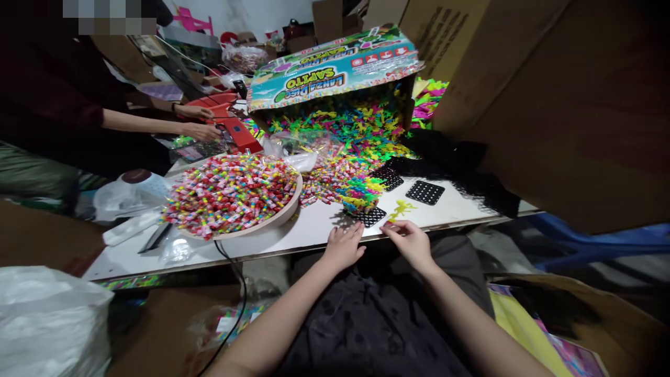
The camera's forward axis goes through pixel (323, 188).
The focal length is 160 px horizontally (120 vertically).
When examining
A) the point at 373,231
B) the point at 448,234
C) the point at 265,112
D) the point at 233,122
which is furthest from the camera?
the point at 233,122

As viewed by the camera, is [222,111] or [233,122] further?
[222,111]

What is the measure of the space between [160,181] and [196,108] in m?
0.550

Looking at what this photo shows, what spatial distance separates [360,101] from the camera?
1.838 ft

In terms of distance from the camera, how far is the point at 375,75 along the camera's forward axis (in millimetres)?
424

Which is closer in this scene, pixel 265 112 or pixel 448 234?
pixel 448 234

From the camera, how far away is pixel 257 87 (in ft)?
1.679

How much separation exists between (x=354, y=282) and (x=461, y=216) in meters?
0.370

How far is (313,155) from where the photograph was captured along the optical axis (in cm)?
53.0

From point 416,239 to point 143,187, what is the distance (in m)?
0.722

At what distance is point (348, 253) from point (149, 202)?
0.677 m

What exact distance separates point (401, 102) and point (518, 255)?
1218mm

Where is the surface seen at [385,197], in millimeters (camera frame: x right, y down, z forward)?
(187, 34, 494)

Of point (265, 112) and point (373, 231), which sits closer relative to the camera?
point (373, 231)

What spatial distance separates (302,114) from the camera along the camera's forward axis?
56.7cm

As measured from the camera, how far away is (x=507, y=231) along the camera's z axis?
1.026 meters

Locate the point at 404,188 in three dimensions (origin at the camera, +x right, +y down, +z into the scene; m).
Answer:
(0.254, -0.005, 0.517)

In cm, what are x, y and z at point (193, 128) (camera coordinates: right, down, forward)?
(-47.8, -29.3, 59.9)

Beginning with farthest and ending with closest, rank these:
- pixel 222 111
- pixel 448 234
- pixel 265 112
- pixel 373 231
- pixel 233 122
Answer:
1. pixel 222 111
2. pixel 233 122
3. pixel 265 112
4. pixel 448 234
5. pixel 373 231

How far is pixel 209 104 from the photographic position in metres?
1.135

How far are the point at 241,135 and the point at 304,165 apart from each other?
0.466m

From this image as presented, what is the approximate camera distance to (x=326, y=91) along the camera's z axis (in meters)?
0.443

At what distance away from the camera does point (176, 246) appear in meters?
0.427
